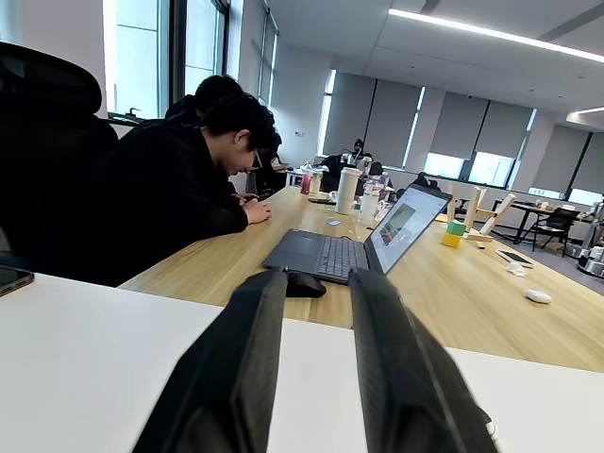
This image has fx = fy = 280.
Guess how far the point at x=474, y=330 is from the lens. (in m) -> 0.468 m
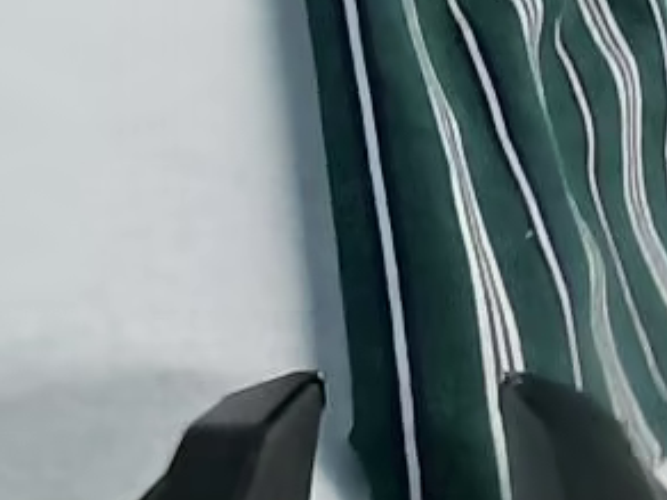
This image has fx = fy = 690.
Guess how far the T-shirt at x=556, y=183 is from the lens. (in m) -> 0.153 m
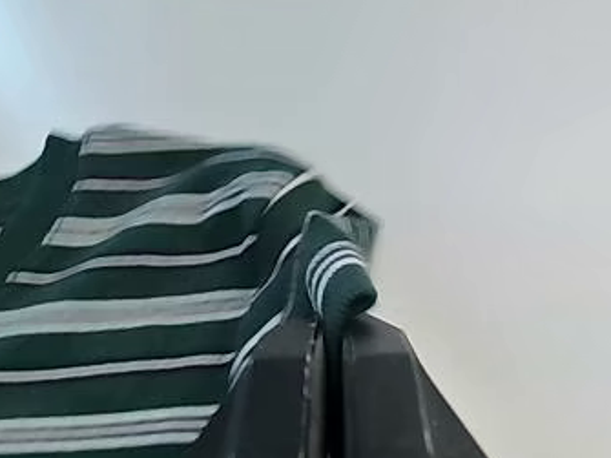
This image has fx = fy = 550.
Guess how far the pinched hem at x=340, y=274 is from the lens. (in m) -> 0.099 m
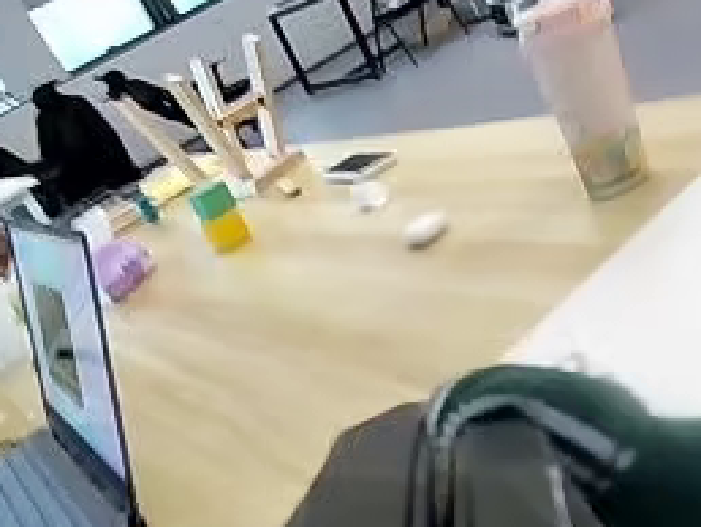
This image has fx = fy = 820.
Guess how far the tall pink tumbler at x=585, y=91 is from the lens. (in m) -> 0.716 m
